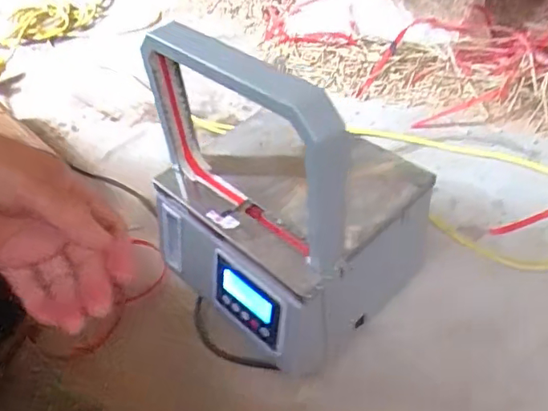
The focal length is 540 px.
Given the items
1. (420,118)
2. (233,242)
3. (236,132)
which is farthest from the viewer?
(420,118)

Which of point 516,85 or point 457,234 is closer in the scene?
point 457,234

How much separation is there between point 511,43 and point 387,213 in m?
0.633

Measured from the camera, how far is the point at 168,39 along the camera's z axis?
0.511 metres

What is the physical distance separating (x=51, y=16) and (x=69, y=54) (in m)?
0.210

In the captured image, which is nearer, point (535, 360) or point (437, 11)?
point (535, 360)

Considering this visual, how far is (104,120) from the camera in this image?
1054 millimetres

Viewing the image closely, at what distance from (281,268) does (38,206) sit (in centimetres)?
27.6

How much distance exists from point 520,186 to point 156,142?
0.614 meters

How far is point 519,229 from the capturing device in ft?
2.501

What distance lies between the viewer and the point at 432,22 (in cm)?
105.0

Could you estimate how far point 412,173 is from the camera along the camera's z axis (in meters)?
0.608

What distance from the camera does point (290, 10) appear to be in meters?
1.137

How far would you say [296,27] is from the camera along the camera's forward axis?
1141 mm

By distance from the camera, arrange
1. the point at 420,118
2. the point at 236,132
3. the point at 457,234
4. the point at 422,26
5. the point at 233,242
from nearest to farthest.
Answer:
the point at 233,242
the point at 236,132
the point at 457,234
the point at 420,118
the point at 422,26

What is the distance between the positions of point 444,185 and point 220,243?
1.327 feet

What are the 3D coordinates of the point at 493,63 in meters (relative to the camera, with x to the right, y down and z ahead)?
(0.410, -0.265, 0.997)

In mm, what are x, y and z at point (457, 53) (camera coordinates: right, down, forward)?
(350, -290, 1015)

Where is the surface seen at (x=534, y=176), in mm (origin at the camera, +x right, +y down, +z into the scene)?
(406, -46, 828)

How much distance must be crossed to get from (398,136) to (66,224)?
694mm

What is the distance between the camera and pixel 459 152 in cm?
88.5

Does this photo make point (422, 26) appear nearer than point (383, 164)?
No

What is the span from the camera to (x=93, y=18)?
1.355 metres
